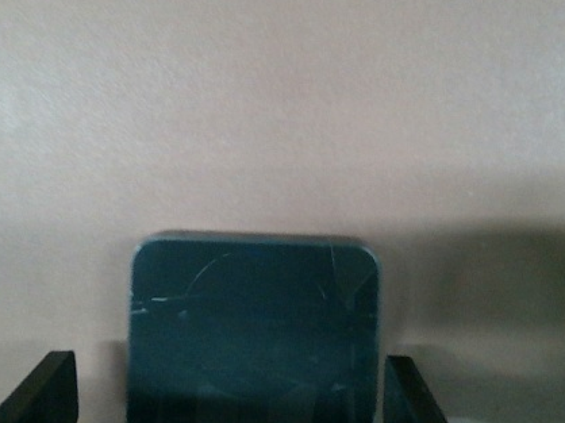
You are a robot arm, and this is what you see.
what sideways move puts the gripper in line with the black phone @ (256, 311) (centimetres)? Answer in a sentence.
Compared with the fingertips, the black phone @ (256, 311) sits off to the side by 0.7 centimeters to the right.
